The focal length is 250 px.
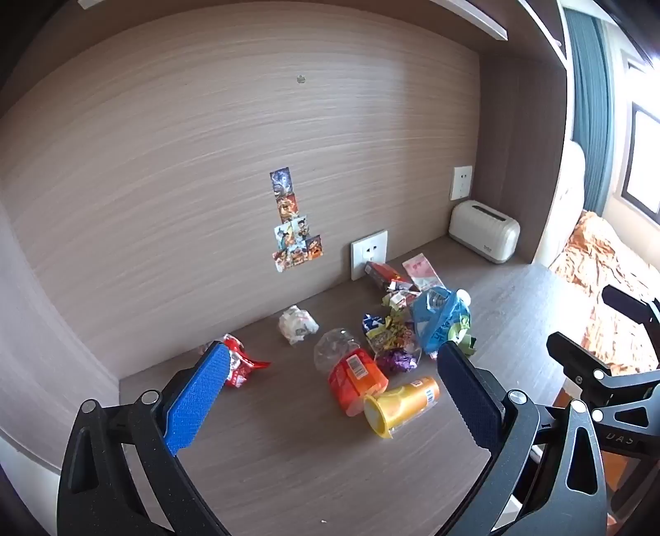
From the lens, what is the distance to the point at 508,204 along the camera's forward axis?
50.0 cm

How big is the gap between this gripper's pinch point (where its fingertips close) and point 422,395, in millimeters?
207

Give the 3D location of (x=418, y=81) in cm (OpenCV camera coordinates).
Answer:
(15.7, -34.7, 33.4)

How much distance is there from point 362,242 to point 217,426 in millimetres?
385

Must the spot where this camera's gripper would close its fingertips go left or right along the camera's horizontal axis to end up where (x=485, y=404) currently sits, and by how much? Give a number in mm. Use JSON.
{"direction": "right", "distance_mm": 51}

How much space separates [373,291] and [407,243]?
0.507 ft

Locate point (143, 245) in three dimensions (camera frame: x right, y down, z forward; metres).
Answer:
(-0.241, -0.040, 0.262)

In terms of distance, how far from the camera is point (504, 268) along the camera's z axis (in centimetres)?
49.1

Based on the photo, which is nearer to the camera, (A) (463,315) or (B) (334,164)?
(A) (463,315)

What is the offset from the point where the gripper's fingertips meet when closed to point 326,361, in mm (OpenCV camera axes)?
(-4, 78, 193)

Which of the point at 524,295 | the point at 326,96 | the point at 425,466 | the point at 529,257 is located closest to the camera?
the point at 425,466

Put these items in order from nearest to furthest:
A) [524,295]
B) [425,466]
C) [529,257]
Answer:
[425,466] < [524,295] < [529,257]

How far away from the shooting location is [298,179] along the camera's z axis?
338 mm

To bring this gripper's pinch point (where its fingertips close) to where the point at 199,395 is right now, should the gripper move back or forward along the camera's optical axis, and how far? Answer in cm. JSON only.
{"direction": "back", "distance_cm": 5.4}

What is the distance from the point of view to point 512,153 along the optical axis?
430 millimetres

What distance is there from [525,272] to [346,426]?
1.716ft

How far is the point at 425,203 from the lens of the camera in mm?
506

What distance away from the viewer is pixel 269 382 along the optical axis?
1.106 feet

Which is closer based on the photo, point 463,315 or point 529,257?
point 463,315

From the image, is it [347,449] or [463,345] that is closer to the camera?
[347,449]

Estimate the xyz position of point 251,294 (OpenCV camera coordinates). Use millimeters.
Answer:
(-129, 30, 399)

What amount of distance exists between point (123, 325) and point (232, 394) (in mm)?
204

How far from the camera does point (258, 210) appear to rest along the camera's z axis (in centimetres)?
33.2

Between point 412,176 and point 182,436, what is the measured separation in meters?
0.50

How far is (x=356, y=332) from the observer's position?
0.40m

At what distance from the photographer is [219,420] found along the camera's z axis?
286 mm

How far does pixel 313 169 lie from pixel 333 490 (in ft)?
1.37
